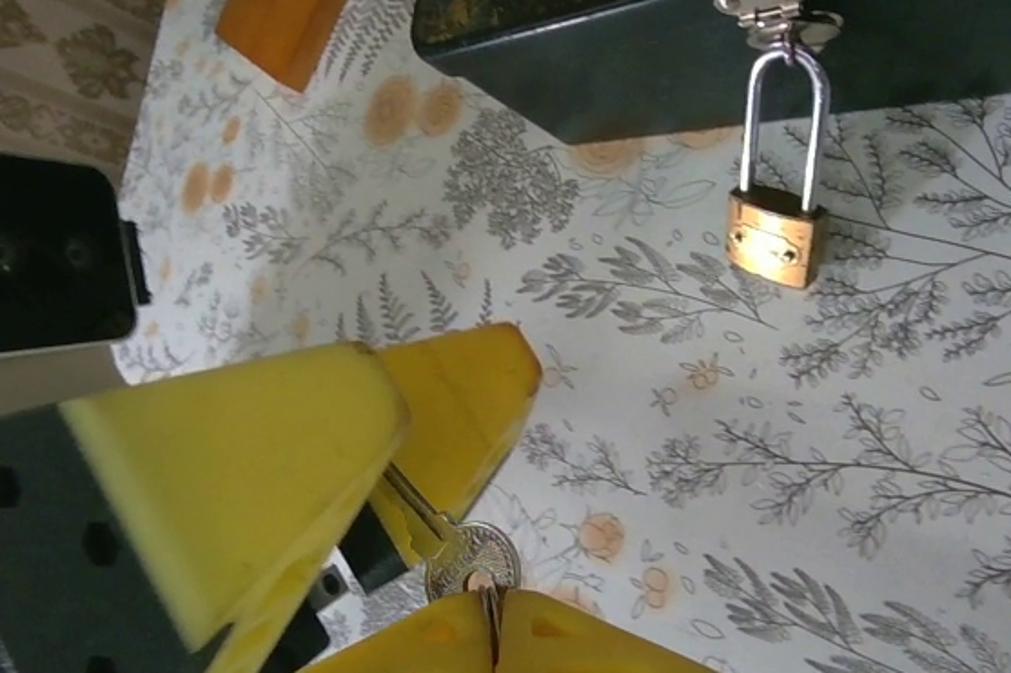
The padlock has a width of 0.9 inches.
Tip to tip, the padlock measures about 2.8 inches.
